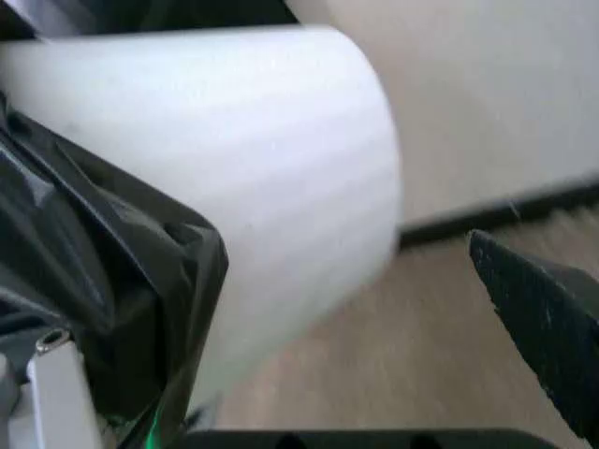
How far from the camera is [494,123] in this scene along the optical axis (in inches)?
14.23

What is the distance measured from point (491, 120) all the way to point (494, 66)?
0.058 meters

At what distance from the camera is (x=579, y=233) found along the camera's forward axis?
408 mm

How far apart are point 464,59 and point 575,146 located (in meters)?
0.162

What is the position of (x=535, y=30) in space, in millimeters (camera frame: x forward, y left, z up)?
(283, -225, 138)

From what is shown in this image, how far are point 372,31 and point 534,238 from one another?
334 mm

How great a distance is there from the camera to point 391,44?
0.334m

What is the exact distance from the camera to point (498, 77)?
323 mm

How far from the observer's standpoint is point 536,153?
14.66 inches

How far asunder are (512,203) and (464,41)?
226 mm

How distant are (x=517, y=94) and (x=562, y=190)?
0.486ft

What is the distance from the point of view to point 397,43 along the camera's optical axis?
332mm

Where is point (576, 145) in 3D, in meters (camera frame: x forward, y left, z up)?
(0.349, -0.325, 0.071)

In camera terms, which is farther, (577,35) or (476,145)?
(476,145)

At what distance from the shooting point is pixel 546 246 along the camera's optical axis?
0.430m

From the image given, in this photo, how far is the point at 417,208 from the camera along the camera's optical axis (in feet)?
1.689

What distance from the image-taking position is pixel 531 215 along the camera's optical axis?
0.438 meters

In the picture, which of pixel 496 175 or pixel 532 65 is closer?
pixel 532 65

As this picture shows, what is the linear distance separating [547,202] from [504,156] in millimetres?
94

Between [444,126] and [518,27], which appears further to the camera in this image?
[444,126]

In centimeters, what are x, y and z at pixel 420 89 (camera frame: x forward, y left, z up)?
(36.1, -14.8, 12.3)
